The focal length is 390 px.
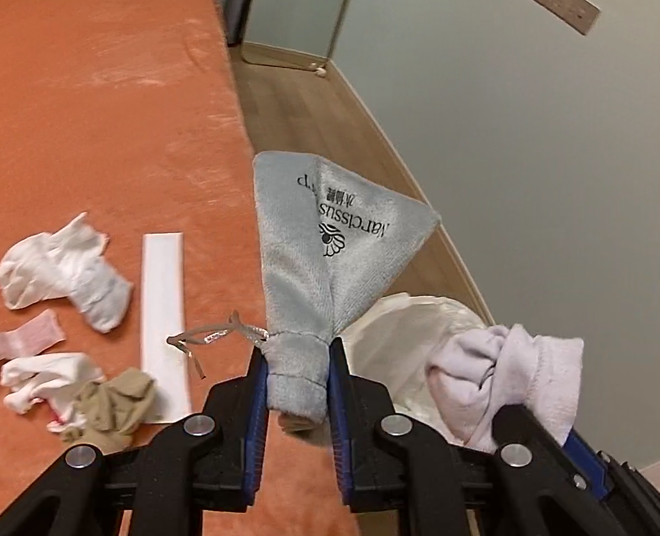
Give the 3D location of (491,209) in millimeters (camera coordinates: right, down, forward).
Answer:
(507, -175, 1151)

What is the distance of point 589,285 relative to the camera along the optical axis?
86.1cm

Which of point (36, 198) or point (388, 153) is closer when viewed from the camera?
point (36, 198)

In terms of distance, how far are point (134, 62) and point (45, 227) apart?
0.451 metres

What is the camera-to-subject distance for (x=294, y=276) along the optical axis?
0.117 metres

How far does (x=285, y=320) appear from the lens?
0.110 metres

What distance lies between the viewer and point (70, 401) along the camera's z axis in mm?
274

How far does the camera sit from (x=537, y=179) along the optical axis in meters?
0.984

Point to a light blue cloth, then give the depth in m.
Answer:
[333, 229], 0.124 m

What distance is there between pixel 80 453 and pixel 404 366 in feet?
1.712

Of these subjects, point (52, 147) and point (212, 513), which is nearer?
point (212, 513)

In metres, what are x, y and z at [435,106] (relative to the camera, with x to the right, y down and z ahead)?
(0.394, -0.579, 1.320)

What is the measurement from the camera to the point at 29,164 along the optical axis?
0.420m

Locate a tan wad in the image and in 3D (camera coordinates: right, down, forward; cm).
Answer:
[110,401], at (-17.4, 11.0, 26.9)

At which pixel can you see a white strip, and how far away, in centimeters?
(164, 317), 37.3 centimeters

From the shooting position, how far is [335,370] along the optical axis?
0.336ft

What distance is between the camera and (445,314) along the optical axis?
0.482 m

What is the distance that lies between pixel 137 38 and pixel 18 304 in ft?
2.315

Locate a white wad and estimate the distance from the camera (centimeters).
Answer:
(64, 268), 34.6 centimeters

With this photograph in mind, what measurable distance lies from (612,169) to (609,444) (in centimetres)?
70.4

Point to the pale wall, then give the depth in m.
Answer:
(583, 151), 0.836 m

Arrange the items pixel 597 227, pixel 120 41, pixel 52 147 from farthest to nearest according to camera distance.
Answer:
pixel 597 227, pixel 120 41, pixel 52 147
